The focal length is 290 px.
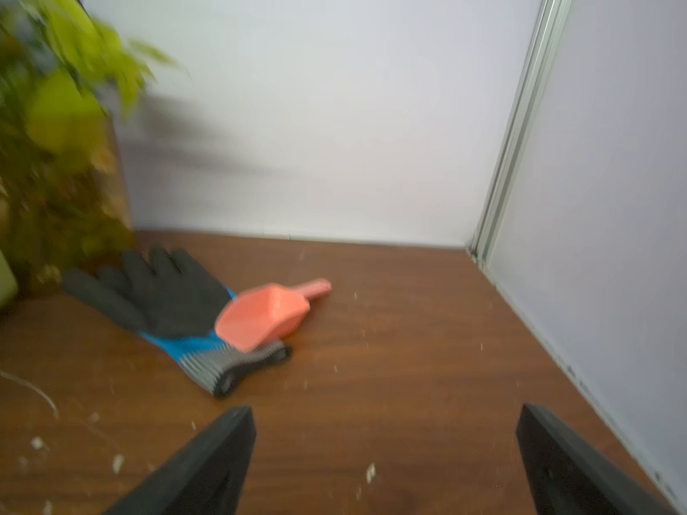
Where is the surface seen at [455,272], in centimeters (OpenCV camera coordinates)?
(17.9, 2.2, 43.7)

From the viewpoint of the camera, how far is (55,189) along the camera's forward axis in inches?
13.38

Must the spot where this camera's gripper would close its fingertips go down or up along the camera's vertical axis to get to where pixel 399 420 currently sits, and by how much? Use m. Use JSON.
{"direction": "down", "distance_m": 0.072}

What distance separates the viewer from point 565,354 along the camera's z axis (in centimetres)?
36.4

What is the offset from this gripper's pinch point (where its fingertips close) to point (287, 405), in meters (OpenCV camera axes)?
(-0.054, 0.059, 0.142)

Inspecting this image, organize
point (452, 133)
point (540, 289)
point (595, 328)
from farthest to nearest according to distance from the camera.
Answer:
point (452, 133) → point (540, 289) → point (595, 328)

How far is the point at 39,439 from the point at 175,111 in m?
0.410

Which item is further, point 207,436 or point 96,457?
point 96,457

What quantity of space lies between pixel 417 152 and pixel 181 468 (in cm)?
50.1

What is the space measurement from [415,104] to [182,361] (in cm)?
44.8

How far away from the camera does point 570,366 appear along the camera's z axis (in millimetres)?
353

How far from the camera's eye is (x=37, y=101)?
296mm

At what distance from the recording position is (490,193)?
0.539 meters

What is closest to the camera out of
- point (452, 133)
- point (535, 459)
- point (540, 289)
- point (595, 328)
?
point (535, 459)

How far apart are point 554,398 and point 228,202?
531mm

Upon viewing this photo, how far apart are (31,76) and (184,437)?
32.4 centimetres

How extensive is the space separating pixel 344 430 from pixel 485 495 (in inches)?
4.10

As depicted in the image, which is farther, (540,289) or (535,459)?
(540,289)

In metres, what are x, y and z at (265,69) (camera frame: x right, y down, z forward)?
(-0.111, -0.256, 0.437)

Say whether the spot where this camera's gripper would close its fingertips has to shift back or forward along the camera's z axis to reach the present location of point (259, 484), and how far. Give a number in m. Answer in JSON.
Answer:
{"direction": "forward", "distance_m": 0.094}

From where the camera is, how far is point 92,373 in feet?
0.849

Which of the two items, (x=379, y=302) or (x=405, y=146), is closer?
(x=379, y=302)

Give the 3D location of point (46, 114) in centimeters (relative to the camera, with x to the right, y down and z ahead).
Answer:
(-27.7, -12.5, 30.4)

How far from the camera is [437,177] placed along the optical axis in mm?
514

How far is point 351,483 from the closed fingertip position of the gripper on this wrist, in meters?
0.131

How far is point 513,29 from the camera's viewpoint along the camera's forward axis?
41.6cm

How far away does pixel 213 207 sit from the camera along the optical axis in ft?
1.762
